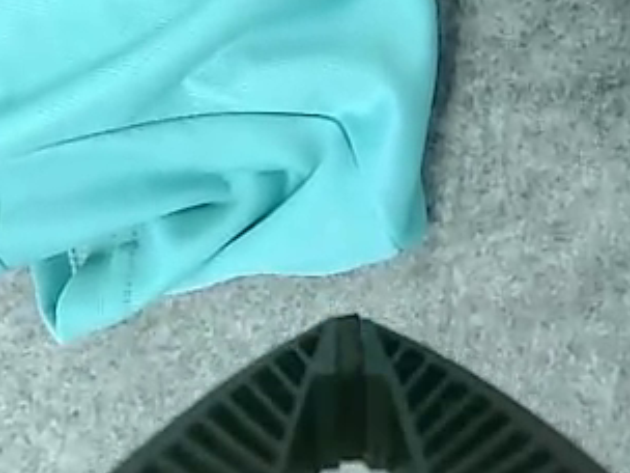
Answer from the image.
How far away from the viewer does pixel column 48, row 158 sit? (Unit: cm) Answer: 22.2 cm
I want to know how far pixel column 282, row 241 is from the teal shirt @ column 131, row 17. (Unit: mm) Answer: 62 mm
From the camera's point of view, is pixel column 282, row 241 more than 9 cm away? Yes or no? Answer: yes
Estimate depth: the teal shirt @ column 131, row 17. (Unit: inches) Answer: 8.3 in
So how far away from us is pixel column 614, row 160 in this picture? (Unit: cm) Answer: 22.5 cm
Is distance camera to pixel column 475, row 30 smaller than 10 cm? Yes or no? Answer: no
